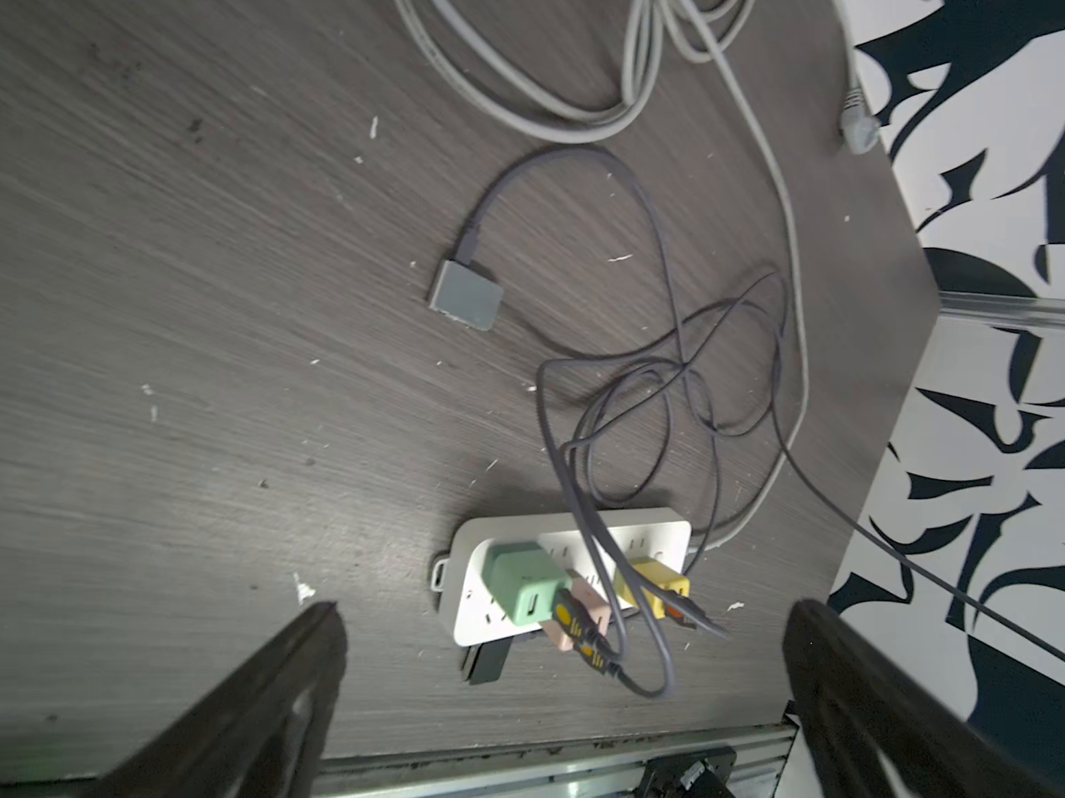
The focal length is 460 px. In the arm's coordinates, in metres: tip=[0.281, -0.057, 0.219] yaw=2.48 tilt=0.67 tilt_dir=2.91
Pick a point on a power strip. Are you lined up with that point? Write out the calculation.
Power strip: at (651, 533)
Spot straight below the gripper: (344, 405)
Gap right in the image ≈ 0.226 m
Gap up in the image ≈ -0.139 m
Image right, in the arm's axes = (cos(yaw), sin(yaw)) = (cos(2.48), sin(2.48)) = (-0.789, 0.614)
Image up, in the arm's axes = (-sin(yaw), cos(yaw)) = (-0.614, -0.789)
Move = gap right · image right + gap up · image up = 0.226 · (-0.789, 0.614) + (-0.139) · (-0.614, -0.789) = (-0.093, 0.248) m
Goal = tip + move = (0.281, -0.057) + (-0.093, 0.248) = (0.188, 0.191) m
Length of the move = √((-0.093)² + 0.248²) = 0.265 m
Lined up (within 0.02 m)? 0.265 ≥ 0.02, so no
